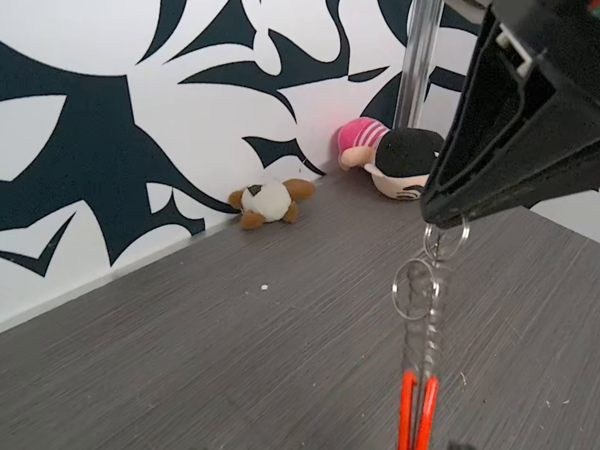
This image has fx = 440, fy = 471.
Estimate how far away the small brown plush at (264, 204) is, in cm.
55.6
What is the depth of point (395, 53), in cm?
72.2
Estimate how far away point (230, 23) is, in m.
0.482
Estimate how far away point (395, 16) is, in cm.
68.5
